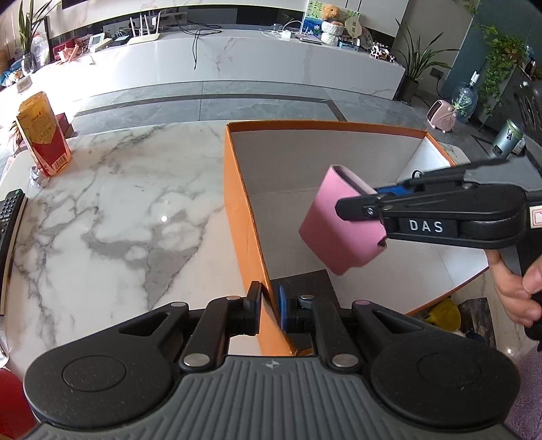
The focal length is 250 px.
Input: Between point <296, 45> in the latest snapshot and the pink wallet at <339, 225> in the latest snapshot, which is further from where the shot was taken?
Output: Point <296, 45> in the latest snapshot
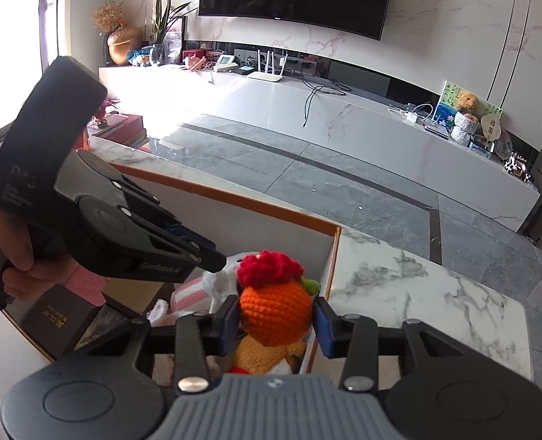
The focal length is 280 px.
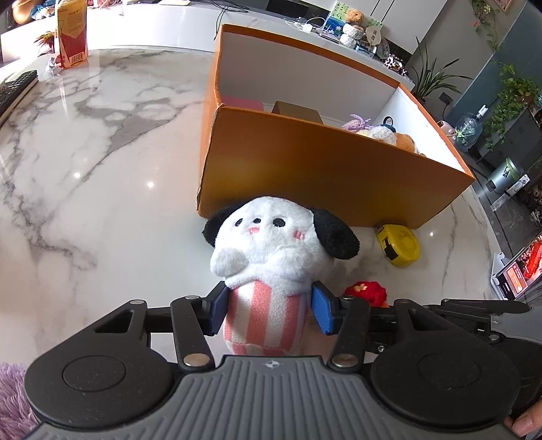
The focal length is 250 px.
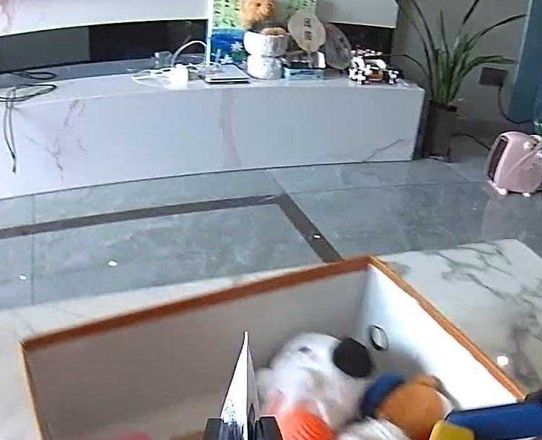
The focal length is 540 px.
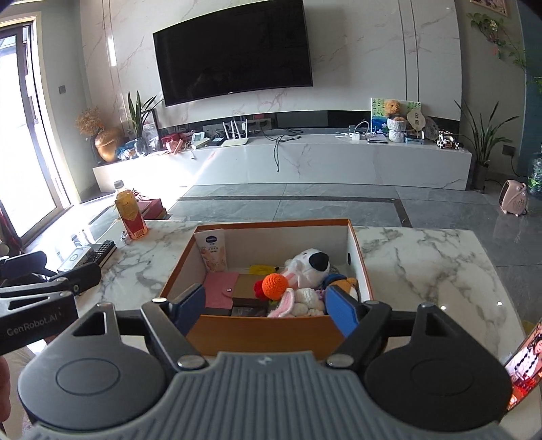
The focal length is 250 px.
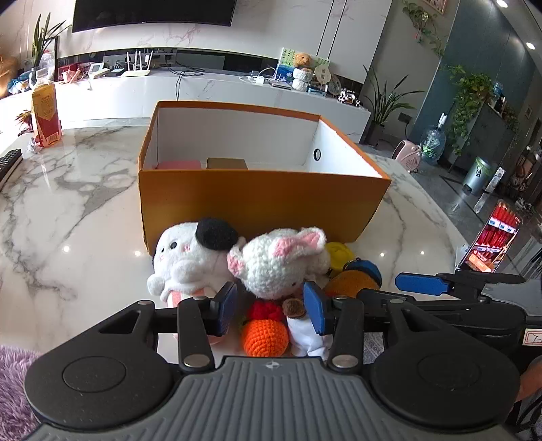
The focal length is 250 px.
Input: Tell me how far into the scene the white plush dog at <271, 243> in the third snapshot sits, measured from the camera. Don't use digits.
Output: Fourteen centimetres
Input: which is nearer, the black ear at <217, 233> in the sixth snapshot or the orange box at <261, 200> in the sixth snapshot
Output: The black ear
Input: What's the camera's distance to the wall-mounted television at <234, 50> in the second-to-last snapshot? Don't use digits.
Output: One hundred forty-nine centimetres
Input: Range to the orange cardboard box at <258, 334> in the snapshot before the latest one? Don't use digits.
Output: Thirty-two centimetres
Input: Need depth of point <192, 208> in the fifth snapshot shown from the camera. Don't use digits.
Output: One hundred seventy-five centimetres
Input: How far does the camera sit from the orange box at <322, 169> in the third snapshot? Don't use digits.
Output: Nineteen centimetres
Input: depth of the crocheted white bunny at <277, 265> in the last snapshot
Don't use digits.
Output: Eighteen centimetres
